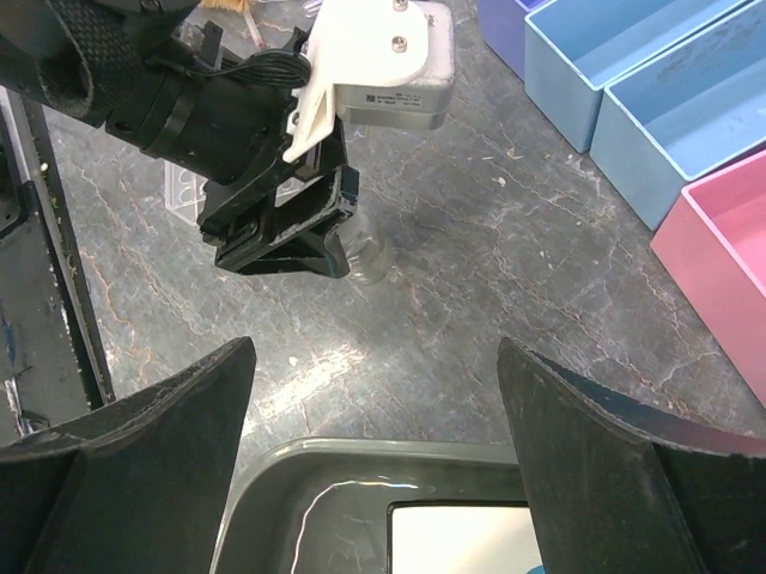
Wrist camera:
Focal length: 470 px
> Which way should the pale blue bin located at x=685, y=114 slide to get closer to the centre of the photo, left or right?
Left
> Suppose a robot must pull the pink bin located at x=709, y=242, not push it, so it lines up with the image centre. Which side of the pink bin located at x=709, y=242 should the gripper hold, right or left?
Left
